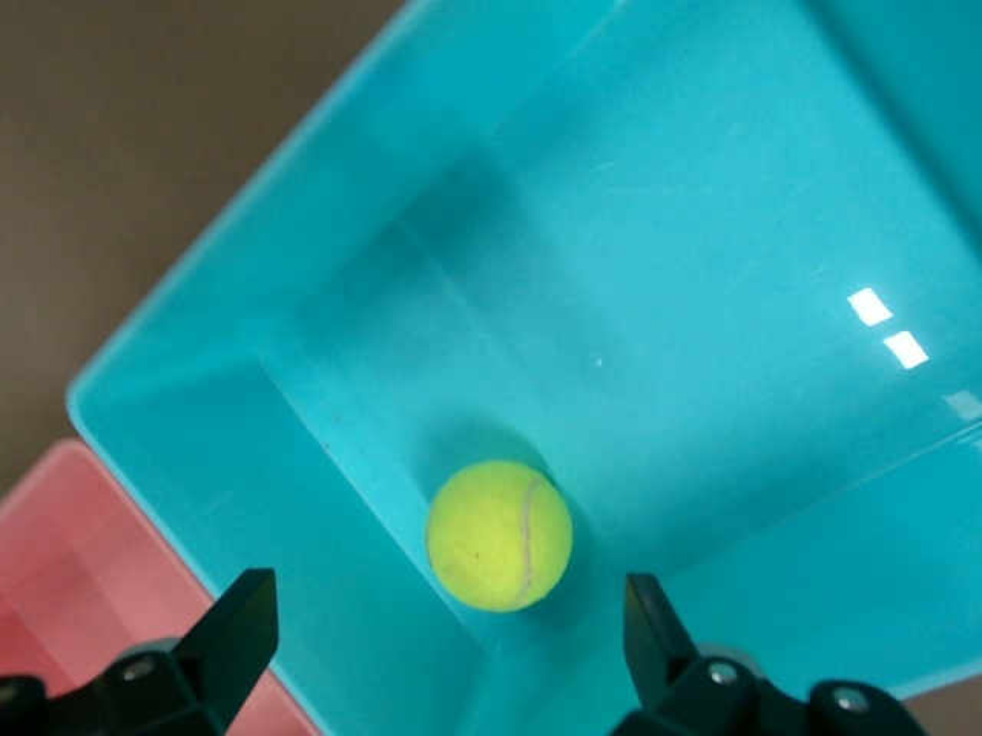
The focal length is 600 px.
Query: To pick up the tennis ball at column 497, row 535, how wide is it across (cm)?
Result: 6.5 centimetres.
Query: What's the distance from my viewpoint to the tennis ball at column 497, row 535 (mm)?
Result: 245 millimetres.
